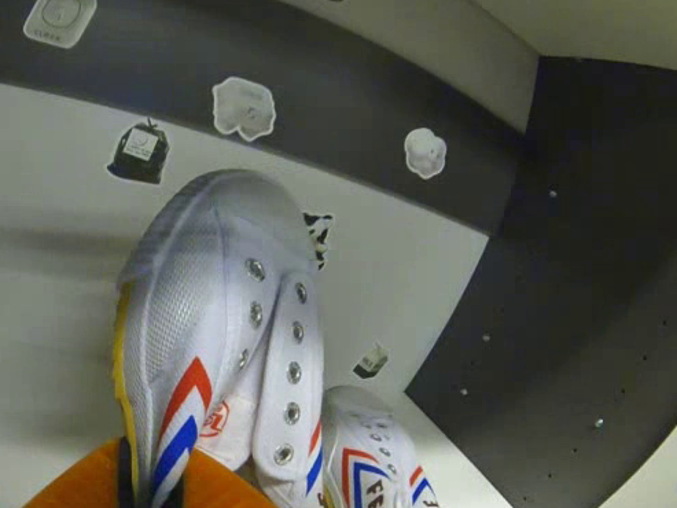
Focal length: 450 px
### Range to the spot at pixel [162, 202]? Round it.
Maybe 0.25 m.

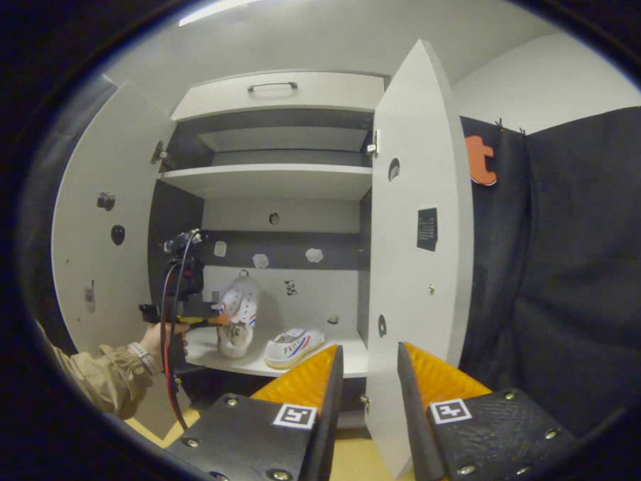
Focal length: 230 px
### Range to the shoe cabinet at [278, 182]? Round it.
Maybe 0.52 m.

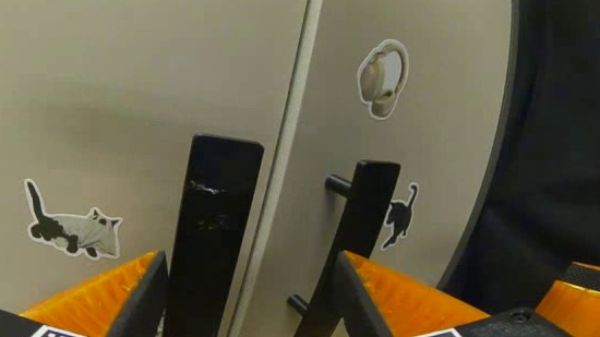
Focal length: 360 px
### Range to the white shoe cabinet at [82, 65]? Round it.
Maybe 0.12 m.

